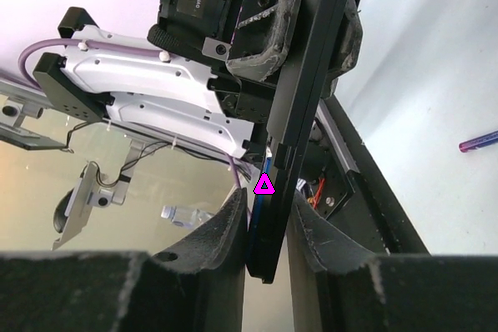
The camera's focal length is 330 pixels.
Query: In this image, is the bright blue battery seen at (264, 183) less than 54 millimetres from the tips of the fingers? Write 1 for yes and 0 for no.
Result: 1
